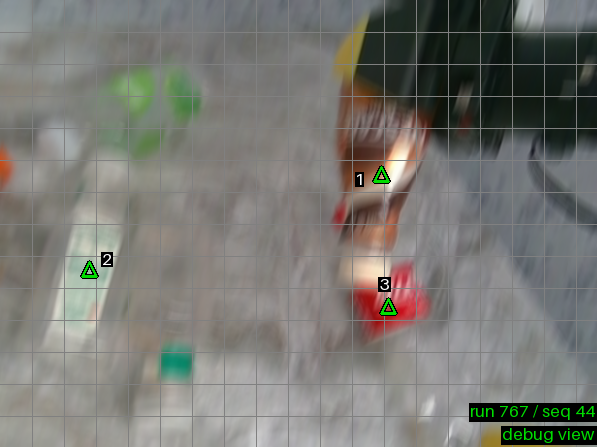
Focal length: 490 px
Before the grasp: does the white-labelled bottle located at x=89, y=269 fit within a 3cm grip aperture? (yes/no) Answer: No.
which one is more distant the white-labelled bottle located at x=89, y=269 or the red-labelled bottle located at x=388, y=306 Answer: The red-labelled bottle.
